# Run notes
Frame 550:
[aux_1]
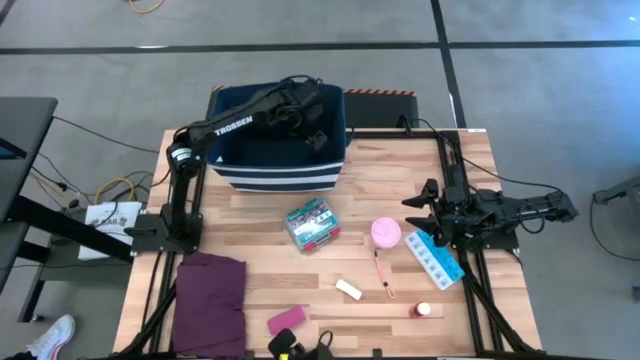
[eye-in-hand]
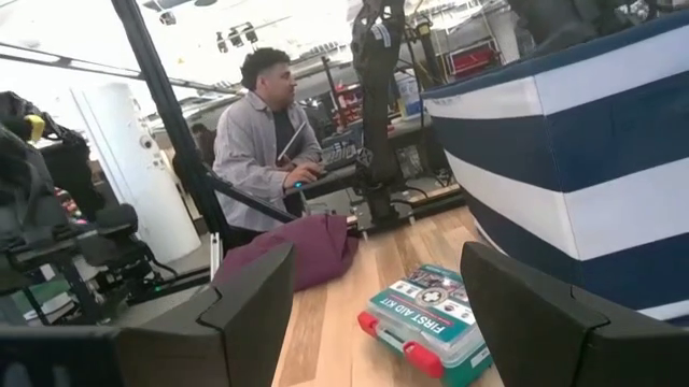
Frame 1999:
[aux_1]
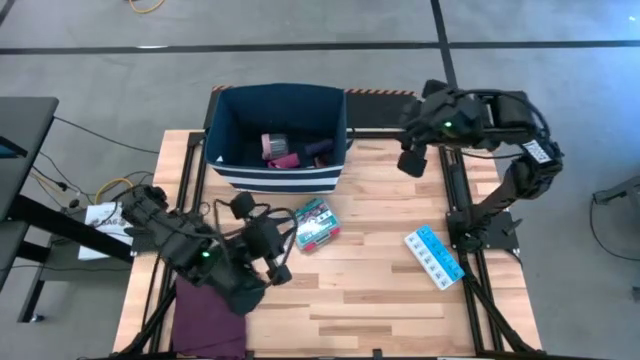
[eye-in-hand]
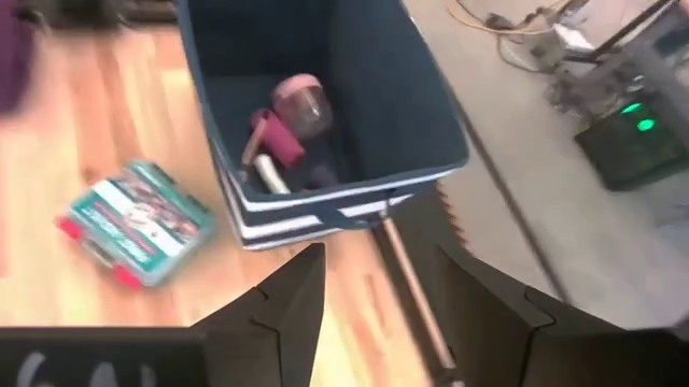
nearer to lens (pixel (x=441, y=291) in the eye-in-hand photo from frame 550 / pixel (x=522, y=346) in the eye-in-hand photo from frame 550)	pixel (x=522, y=346) in the eye-in-hand photo from frame 550
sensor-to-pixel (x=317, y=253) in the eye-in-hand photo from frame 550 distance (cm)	64.0
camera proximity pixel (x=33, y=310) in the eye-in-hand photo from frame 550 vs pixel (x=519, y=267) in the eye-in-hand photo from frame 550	pixel (x=519, y=267) in the eye-in-hand photo from frame 550
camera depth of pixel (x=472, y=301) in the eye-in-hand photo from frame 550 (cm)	9.8
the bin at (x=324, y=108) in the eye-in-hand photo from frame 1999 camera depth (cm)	59.7
